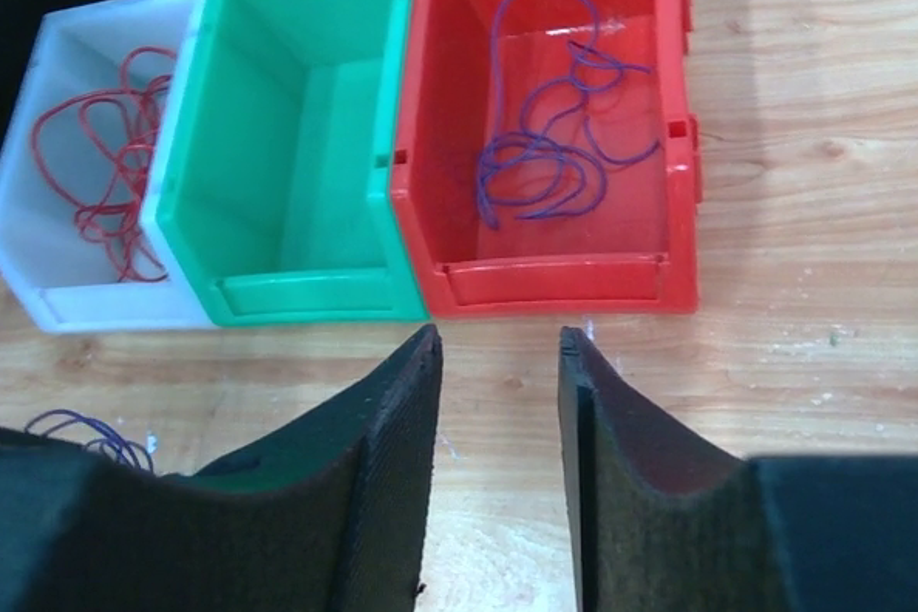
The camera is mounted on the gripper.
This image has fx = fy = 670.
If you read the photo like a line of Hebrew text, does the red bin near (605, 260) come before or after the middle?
Before
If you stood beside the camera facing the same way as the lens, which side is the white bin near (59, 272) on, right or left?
Left
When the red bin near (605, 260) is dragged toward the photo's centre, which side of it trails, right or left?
Right
